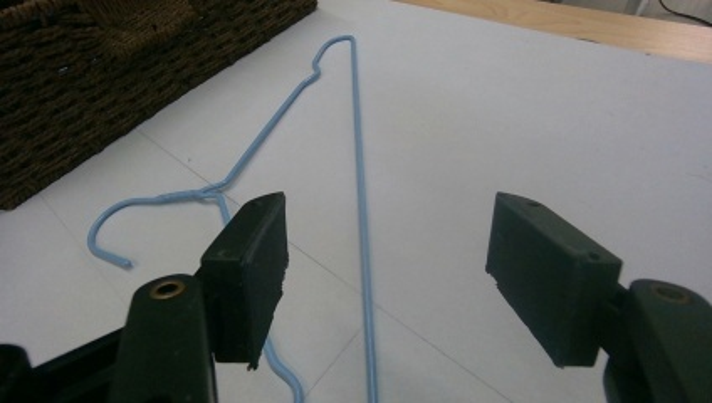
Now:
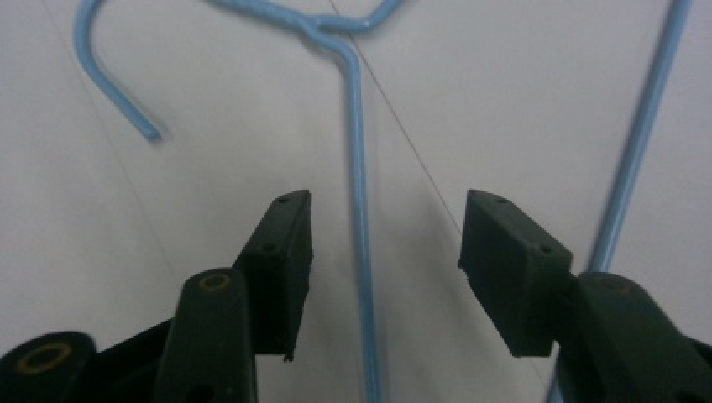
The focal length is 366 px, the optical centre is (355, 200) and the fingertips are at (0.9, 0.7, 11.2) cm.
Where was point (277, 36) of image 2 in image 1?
[187, 204]
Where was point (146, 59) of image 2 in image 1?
[123, 236]
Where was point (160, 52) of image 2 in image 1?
[130, 231]
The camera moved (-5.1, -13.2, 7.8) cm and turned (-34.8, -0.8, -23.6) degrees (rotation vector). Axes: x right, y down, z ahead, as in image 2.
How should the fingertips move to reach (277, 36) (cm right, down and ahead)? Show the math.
In image 1: (187, 204)
Lens distortion: small
Without the rotation = (187, 204) rotated by (34.8, 0.8, 23.6) degrees = (217, -137)
Disparity in y = -137 - 36 = -173 px
Pixels from centre = -137 - 200 = -337 px
Depth = (focal length * move down - pixels from centre * move ahead) / disparity = (366 * (-13.2) - (-337) * 7.8) / (-173) = (-4831.2 - (-2628.6)) / (-173) = -2202.6 / (-173) = 12.7 cm
Right of the camera = (x - centre x) * depth / focal length = (277 - 355) * 12.7 / 366 = -2.7 cm
Down from the camera = (y - centre y) * depth / focal length = (36 - 200) * 12.7 / 366 = -5.7 cm
From the fingertips = (right, down, depth) - fingertips = (-2.7, -5.7, 12.7) - (0.9, 0.7, 11.2) = (-3.6, -6.4, 1.5) cm
Between the fingers? no
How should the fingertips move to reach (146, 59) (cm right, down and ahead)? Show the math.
In image 1: (123, 236)
Lens distortion: small
Without the rotation = (123, 236) rotated by (34.8, 0.8, 23.6) degrees = (135, -125)
Disparity in y = -125 - 59 = -184 px
Pixels from centre = -125 - 200 = -325 px
Depth = (focal length * move down - pixels from centre * move ahead) / disparity = (366 * (-13.2) - (-325) * 7.8) / (-184) = (-4831.2 - (-2535)) / (-184) = -2296.2 / (-184) = 12.5 cm
Right of the camera = (x - centre x) * depth / focal length = (146 - 355) * 12.5 / 366 = -7.1 cm
Down from the camera = (y - centre y) * depth / focal length = (59 - 200) * 12.5 / 366 = -4.8 cm
From the fingertips = (right, down, depth) - fingertips = (-7.1, -4.8, 12.5) - (0.9, 0.7, 11.2) = (-8.0, -5.5, 1.3) cm
Between the fingers? no
